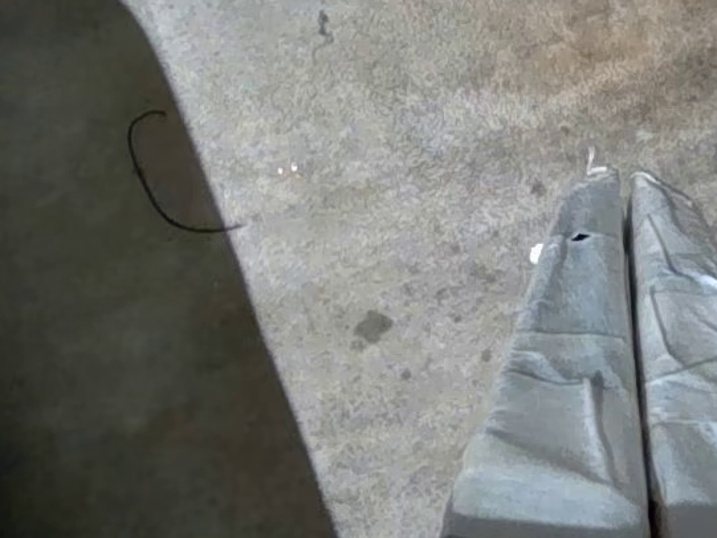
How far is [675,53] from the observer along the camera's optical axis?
0.487 metres

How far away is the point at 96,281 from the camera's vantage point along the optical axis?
594mm

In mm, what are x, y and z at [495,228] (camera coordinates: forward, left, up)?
(527, -85, 24)

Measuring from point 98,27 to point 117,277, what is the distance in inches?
6.17

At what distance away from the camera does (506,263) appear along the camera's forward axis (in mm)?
528

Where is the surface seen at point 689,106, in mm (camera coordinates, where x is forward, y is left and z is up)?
(488, -198, 97)

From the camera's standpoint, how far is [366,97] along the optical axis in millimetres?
537

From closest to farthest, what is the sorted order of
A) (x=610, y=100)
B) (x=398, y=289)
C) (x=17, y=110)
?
(x=610, y=100), (x=398, y=289), (x=17, y=110)

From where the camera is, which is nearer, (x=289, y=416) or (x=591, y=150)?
(x=591, y=150)

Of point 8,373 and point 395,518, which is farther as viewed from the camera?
point 8,373

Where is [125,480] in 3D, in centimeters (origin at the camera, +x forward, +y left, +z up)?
(60.6, 14.6, -13.8)

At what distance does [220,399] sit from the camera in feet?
1.915

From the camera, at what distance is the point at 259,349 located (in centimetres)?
57.3

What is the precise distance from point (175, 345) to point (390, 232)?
157 millimetres

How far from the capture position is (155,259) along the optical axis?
0.582 metres

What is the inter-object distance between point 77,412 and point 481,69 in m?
0.342

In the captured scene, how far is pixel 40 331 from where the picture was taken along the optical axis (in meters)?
0.607

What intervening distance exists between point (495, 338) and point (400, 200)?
0.341 feet

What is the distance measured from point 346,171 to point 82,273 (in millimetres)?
183

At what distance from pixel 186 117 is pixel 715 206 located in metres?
0.332

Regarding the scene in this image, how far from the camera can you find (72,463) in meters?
0.613

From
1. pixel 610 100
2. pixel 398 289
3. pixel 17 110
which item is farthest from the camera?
pixel 17 110

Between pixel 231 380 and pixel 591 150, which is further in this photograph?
pixel 231 380
